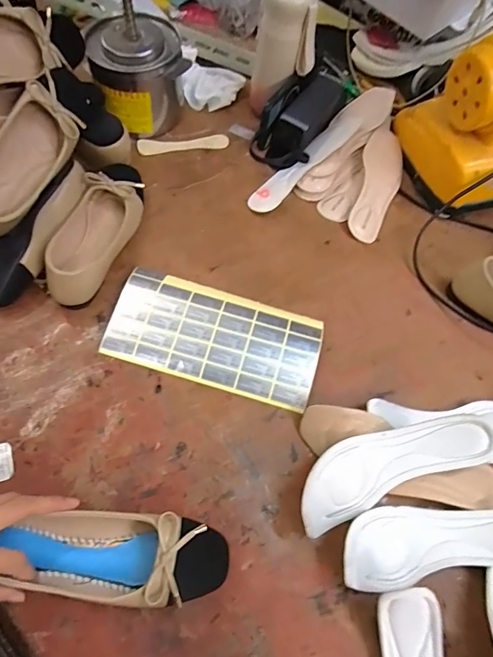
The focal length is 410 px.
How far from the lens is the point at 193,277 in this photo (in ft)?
1.770

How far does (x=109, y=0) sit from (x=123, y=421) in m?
0.715

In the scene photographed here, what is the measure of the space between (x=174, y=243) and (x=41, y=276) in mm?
181

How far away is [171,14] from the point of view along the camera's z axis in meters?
0.793

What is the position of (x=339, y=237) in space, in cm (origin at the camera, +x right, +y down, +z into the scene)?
(13.2, -12.9, 60.6)

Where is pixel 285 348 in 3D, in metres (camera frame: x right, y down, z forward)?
(0.044, 0.025, 0.490)

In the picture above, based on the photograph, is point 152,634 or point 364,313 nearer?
point 152,634

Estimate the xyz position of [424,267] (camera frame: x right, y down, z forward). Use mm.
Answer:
(250, -84, 605)

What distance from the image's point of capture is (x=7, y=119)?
0.478 m

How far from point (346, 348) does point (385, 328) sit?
0.061 meters

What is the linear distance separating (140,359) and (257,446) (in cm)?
16.9

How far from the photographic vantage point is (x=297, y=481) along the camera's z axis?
0.435 metres

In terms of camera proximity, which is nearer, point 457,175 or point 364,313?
point 364,313

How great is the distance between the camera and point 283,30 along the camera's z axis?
58.2 cm

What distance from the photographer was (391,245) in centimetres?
61.8

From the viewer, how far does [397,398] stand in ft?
1.634

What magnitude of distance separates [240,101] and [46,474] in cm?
64.2

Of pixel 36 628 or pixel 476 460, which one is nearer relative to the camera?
pixel 36 628

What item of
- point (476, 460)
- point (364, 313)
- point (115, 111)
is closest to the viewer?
point (476, 460)

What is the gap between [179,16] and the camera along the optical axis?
0.798m

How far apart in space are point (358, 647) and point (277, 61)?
0.729 metres

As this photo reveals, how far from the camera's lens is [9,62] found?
0.493 meters

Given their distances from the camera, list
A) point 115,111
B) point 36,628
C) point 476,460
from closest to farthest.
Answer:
point 36,628
point 476,460
point 115,111
